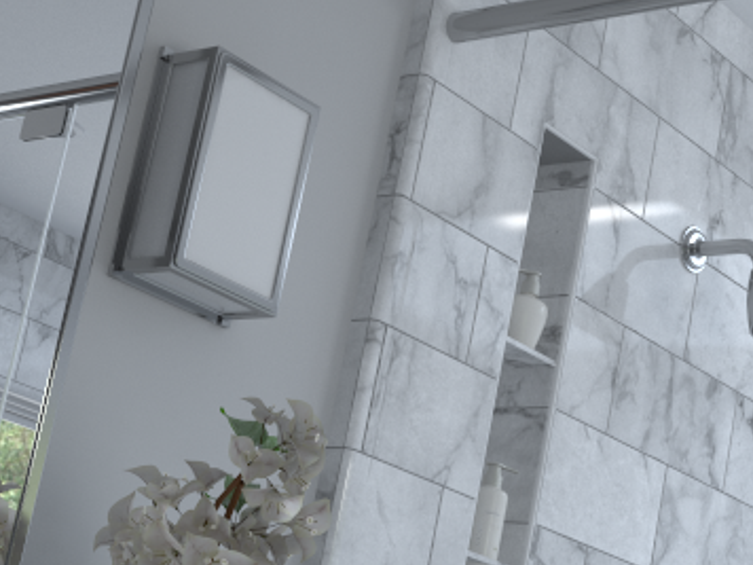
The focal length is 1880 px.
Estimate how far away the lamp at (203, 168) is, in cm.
206.1
